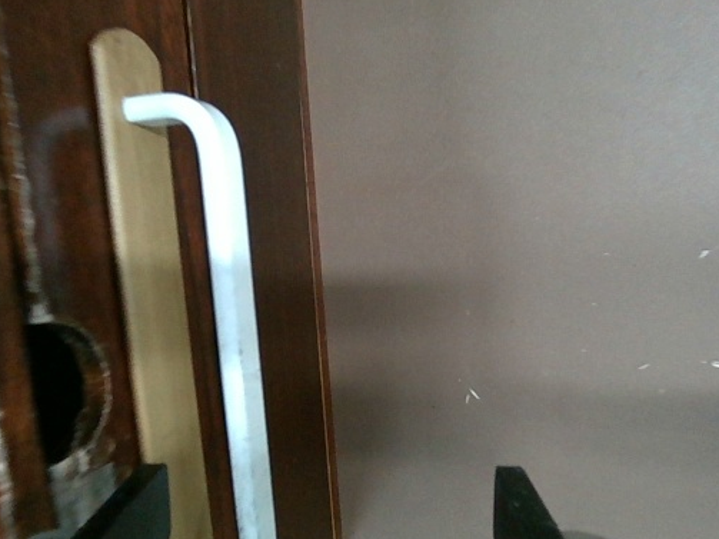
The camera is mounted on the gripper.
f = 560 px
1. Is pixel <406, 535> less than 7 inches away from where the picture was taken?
no
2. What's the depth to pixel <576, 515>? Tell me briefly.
11.6 inches from the camera.
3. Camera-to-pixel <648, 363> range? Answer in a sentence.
It's about 10.8 inches away.
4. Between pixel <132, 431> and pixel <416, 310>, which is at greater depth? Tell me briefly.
Pixel <416, 310>.
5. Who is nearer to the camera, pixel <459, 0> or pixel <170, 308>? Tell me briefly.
Pixel <170, 308>, by the look of it.
